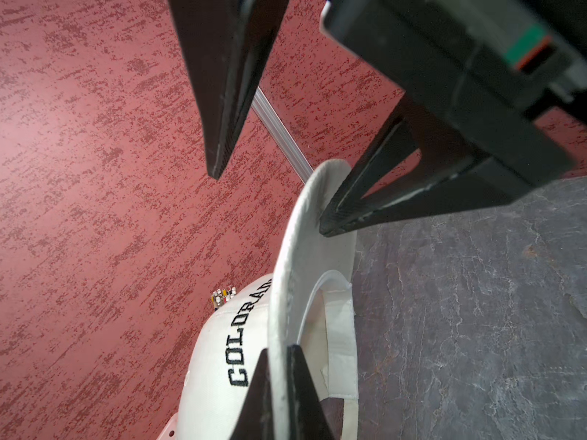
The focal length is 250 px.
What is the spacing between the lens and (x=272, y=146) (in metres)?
0.70

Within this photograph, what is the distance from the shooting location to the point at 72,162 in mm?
405

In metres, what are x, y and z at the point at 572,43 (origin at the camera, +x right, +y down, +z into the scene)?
(0.046, -0.027, 0.043)

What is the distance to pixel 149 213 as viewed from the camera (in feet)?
1.57

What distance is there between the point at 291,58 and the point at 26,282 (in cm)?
62.0

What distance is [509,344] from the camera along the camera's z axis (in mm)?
300

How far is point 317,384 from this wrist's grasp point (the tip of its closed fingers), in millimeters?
105

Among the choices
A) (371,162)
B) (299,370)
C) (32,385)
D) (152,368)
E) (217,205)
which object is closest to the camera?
(299,370)

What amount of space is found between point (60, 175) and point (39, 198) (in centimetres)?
4.5

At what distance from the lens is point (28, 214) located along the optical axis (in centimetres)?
36.4

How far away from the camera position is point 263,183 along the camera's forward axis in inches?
26.34

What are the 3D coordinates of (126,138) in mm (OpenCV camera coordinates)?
(-327, -149, 463)

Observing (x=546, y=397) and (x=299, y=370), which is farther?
(x=546, y=397)

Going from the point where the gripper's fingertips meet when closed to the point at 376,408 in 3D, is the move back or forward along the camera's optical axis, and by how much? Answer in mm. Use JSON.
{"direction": "forward", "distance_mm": 235}

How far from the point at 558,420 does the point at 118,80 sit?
75.7cm

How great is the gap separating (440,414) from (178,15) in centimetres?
39.1

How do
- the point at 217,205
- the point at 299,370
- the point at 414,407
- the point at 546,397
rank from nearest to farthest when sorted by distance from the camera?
the point at 299,370 < the point at 546,397 < the point at 414,407 < the point at 217,205

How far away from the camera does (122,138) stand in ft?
1.50

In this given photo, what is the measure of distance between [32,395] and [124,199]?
310 millimetres

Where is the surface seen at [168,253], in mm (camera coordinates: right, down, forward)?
(-258, 64, 496)

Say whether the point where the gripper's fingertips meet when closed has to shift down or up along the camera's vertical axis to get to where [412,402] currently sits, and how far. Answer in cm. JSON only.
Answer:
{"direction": "down", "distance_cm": 15.9}

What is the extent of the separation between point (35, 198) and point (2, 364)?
0.755 ft

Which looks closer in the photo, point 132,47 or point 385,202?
point 385,202

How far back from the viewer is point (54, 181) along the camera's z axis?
0.39m

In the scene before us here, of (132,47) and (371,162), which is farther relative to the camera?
(132,47)

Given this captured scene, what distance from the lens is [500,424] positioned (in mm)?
259

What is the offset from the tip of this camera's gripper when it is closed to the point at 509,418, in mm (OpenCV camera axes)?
(218, 134, 163)
